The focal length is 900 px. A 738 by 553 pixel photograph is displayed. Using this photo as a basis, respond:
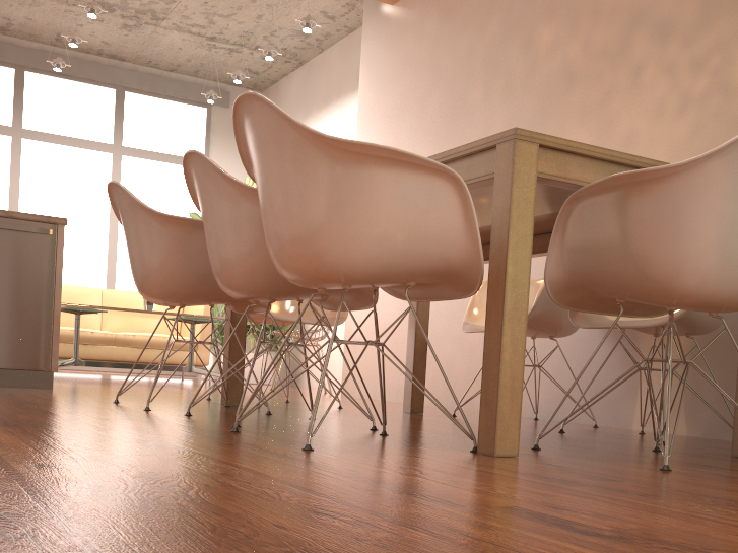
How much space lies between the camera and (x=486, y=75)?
5.51 m

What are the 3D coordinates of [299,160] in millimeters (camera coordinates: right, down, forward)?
(-165, -273, 2215)

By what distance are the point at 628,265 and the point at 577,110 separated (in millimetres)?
2597

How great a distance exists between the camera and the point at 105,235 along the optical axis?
9954 millimetres

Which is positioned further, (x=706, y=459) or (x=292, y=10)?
(x=292, y=10)

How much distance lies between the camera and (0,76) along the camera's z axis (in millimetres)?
9590

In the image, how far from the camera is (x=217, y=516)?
1083 mm

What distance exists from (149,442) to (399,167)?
87 cm

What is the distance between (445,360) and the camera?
5.56 m

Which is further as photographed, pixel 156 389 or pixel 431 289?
pixel 156 389

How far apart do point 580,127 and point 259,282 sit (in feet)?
8.03

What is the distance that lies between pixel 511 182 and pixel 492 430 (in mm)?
613

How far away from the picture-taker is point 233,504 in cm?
119

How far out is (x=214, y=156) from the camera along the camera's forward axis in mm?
10621

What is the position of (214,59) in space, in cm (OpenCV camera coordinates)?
(-163, -227, 994)

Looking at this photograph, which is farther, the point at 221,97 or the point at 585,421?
the point at 221,97

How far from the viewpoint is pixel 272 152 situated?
2279mm

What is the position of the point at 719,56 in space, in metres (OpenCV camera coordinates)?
(1.49, -0.93, 3.96)

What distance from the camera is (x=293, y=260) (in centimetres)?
229

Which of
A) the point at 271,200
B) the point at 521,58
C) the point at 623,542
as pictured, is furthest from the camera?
the point at 521,58

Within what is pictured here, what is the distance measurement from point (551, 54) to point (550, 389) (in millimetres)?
1793

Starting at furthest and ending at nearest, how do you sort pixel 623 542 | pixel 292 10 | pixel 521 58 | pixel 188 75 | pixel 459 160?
pixel 188 75 → pixel 292 10 → pixel 521 58 → pixel 459 160 → pixel 623 542

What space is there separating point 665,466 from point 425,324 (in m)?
2.41
